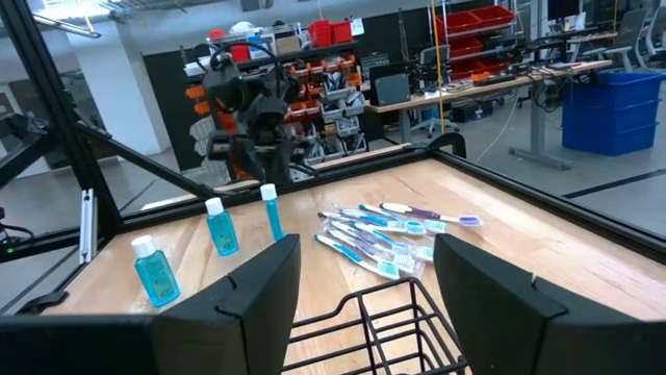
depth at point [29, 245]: 27 in
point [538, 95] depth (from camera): 106 in
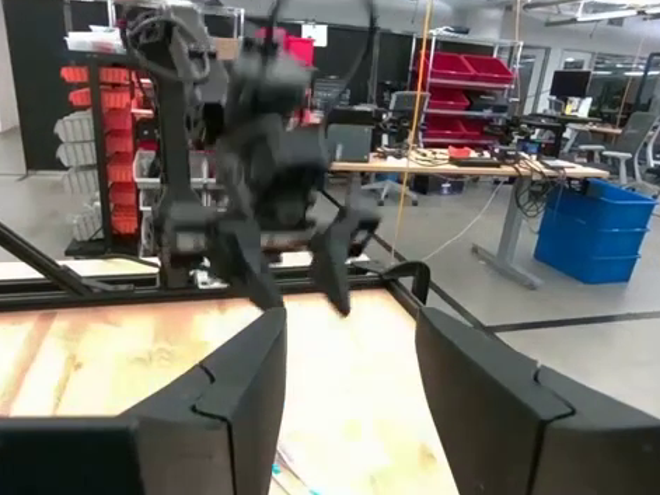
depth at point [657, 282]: 130 in
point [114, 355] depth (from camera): 22 in
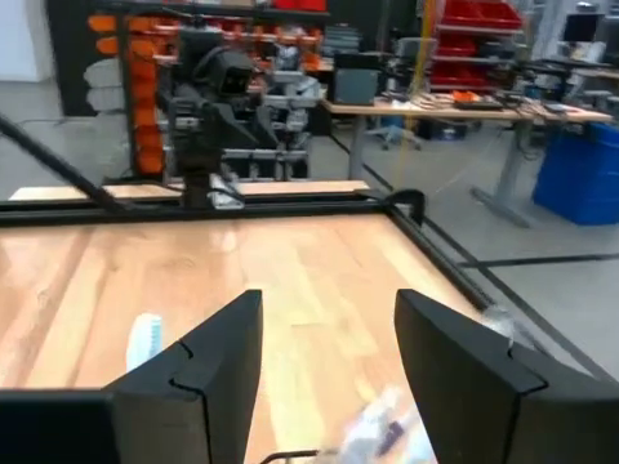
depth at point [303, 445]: 14 in
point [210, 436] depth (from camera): 2 in
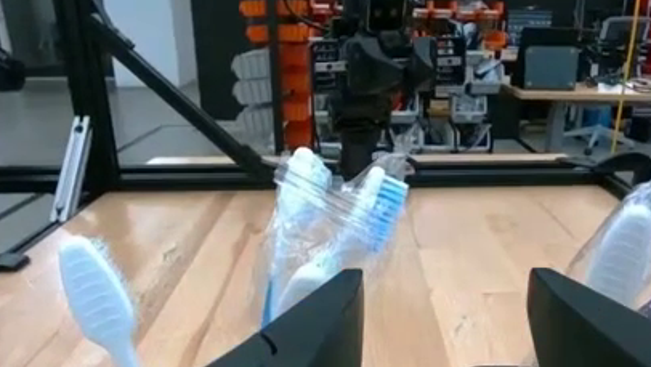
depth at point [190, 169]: 32 in
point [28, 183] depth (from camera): 31 in
